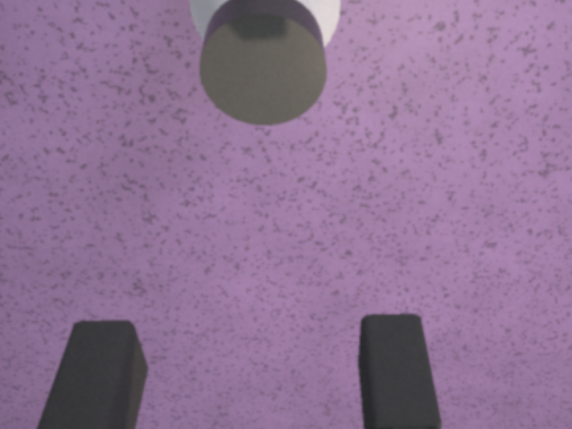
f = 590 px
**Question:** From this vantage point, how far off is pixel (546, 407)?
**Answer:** about 0.493 meters

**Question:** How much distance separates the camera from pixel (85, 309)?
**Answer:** about 0.392 meters

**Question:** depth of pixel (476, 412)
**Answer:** about 0.496 meters

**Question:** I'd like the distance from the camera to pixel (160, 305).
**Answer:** about 0.390 meters

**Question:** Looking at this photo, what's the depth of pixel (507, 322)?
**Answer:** about 0.411 meters

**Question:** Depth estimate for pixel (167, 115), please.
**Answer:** about 0.288 meters

